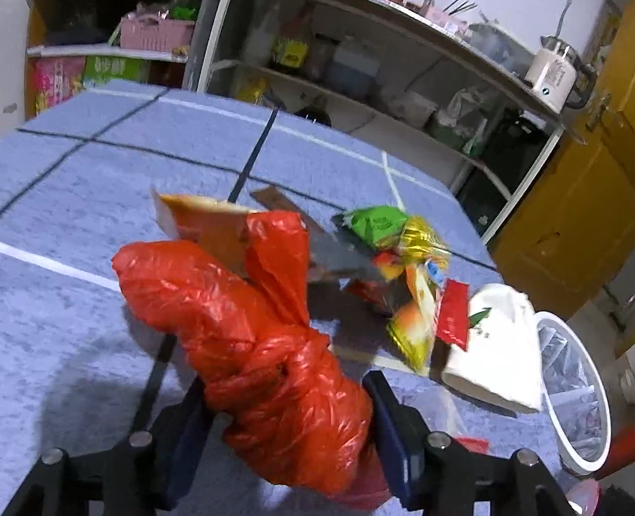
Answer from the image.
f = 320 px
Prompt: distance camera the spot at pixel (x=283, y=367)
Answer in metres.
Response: Around 0.08 metres

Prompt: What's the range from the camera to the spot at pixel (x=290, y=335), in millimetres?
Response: Around 88 millimetres

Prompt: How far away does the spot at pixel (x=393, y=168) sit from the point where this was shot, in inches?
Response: Around 17 inches

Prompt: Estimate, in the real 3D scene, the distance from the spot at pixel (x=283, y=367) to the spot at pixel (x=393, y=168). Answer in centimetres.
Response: Around 40 centimetres

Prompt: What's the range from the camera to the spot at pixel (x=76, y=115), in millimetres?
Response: Around 263 millimetres

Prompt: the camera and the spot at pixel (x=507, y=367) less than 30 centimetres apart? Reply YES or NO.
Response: YES

